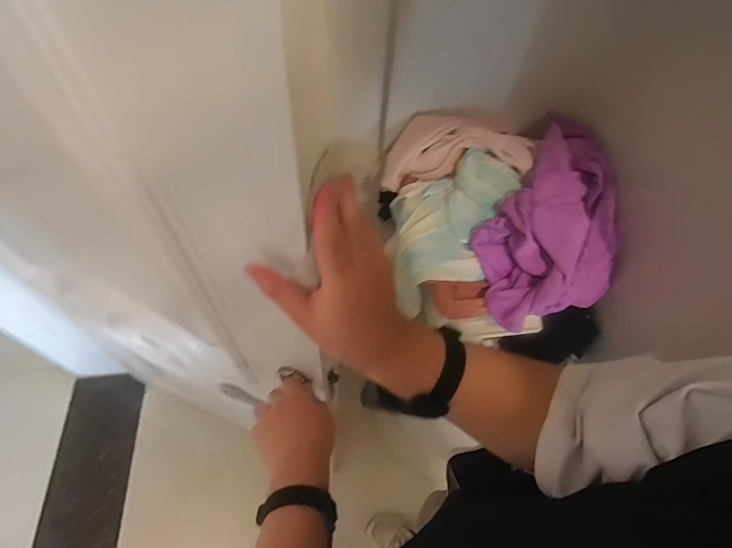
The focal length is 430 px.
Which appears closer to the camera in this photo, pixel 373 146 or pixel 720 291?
pixel 720 291

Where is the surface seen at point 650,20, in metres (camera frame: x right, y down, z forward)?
(0.272, -0.243, 0.400)

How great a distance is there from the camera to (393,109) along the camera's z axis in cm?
84.9

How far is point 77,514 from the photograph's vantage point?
129.3 cm

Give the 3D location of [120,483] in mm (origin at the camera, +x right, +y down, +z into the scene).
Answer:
(-796, 680, 1417)

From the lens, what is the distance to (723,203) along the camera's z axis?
0.473 m

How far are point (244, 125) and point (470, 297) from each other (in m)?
0.606

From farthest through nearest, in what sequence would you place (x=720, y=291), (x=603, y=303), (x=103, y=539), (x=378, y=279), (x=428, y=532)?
(x=103, y=539) → (x=603, y=303) → (x=720, y=291) → (x=428, y=532) → (x=378, y=279)

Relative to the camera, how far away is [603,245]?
70.6cm

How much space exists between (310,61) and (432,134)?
0.305 metres

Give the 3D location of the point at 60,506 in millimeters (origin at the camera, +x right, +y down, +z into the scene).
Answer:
(-900, 685, 1290)

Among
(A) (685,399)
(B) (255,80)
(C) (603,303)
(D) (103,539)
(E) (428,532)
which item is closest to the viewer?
(A) (685,399)

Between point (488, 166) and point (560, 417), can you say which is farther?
point (488, 166)

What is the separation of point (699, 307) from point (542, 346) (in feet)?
1.069

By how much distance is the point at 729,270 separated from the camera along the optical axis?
535 mm

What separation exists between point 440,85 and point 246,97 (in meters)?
0.421

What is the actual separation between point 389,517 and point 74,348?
1.067 metres

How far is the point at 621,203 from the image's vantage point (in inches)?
26.91

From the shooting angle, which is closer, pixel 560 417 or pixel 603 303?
pixel 560 417

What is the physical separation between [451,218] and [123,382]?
142.9 centimetres

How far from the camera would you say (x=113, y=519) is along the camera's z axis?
4.386 ft

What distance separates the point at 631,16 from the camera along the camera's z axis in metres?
0.426

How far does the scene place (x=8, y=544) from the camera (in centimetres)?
129.5
